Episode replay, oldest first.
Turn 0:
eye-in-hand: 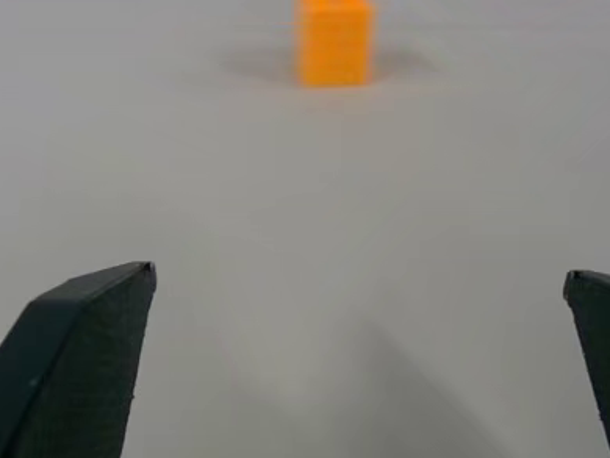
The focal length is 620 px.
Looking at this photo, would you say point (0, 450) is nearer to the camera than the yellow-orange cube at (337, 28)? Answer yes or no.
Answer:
yes
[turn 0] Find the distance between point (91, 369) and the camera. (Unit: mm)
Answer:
74 millimeters from the camera.
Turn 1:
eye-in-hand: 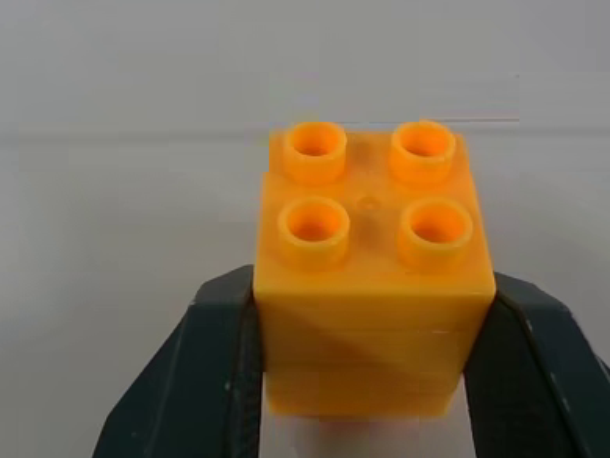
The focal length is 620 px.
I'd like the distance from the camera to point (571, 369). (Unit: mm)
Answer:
It's 66 millimeters away.
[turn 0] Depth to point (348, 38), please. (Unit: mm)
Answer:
Maybe 289 millimeters.
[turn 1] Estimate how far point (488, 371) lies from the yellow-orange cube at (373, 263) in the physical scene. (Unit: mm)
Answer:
21 millimeters
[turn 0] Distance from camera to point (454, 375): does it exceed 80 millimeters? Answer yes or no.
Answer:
yes
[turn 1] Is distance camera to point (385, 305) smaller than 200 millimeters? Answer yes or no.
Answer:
yes
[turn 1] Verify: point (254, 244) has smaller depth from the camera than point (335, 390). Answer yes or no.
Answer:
no
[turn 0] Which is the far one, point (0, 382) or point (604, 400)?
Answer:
Point (604, 400) is farther.
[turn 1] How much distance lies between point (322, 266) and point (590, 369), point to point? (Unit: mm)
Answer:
My estimate is 34 millimeters.
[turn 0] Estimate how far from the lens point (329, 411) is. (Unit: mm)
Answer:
I'd say 137 millimeters.
